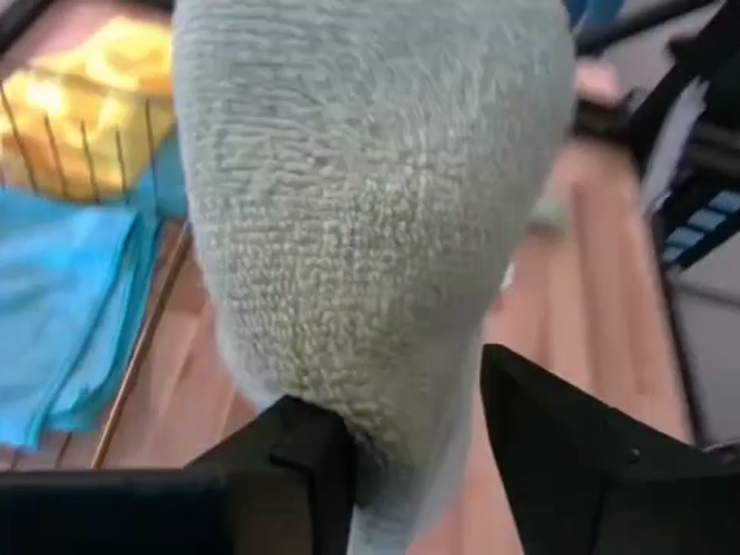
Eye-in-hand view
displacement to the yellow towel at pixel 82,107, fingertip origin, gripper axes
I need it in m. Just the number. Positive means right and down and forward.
-0.266, -0.051, +0.345
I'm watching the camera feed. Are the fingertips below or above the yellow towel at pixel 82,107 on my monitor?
below
